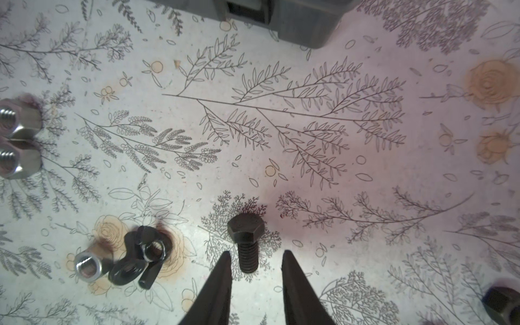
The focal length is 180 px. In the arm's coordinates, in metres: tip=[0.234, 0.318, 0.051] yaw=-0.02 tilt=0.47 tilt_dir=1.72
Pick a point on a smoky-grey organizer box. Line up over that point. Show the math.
Smoky-grey organizer box: pixel (304, 20)
Going straight down, the gripper lands at: (257, 245)
Offset right in the image ~ 0.026 m
Offset up in the image ~ 0.117 m
Image right, in the arm's axes = (cos(yaw), sin(yaw)) = (cos(-0.02), sin(-0.02)) = (1.000, -0.020)
Image up, in the arm's axes = (-sin(yaw), cos(yaw)) = (0.020, 1.000)
Move = offset right * image right + offset up * image up = 0.026 * (1.000, -0.020) + 0.117 * (0.020, 1.000) = (0.028, 0.116) m
Goal = tip + move = (0.234, 0.318) + (0.028, 0.116) = (0.262, 0.434) m
Length of the move = sqrt(0.028**2 + 0.116**2) = 0.119 m
Lined up before the move (within 0.02 m)? 0.119 >= 0.02, so no
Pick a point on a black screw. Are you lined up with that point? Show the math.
Black screw: pixel (246, 227)
Going straight down, the gripper lands at: (257, 245)
Offset right in the image ~ -0.006 m
Offset up in the image ~ 0.010 m
Image right, in the arm's axes = (cos(yaw), sin(yaw)) = (cos(-0.02), sin(-0.02)) = (1.000, -0.020)
Image up, in the arm's axes = (-sin(yaw), cos(yaw)) = (0.020, 1.000)
Move = offset right * image right + offset up * image up = -0.006 * (1.000, -0.020) + 0.010 * (0.020, 1.000) = (-0.006, 0.010) m
Goal = tip + move = (0.234, 0.318) + (-0.006, 0.010) = (0.228, 0.328) m
Length of the move = sqrt((-0.006)**2 + 0.010**2) = 0.012 m
Lined up (within 0.02 m)? 0.012 < 0.02, so yes
